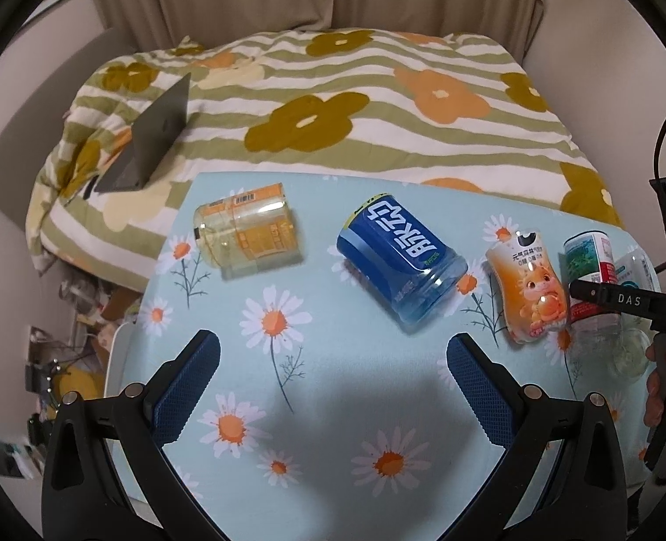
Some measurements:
Which is at less depth: the spot at (181, 141) or the spot at (554, 344)? Answer in a sentence.
Answer:
The spot at (554, 344) is nearer the lens.
Estimate, in the real 3D scene, the distance from the spot at (261, 449) to the spot at (290, 396). Tell me briefly.
Answer:
Best guess: 55 millimetres.
Depth reading at the spot at (261, 449)? Tell me briefly.
Answer:
Around 181 millimetres.
Could you estimate how far the spot at (290, 396) is from the camera? Tell me briefly.
Answer:
Depth: 199 millimetres.
distance from camera to the spot at (285, 85)? Answer in a sentence.
Answer:
It's about 665 millimetres away.
Could you check which is nearer to the camera, the spot at (241, 419) or the spot at (344, 43)? Tell me briefly.
Answer:
Looks like the spot at (241, 419).
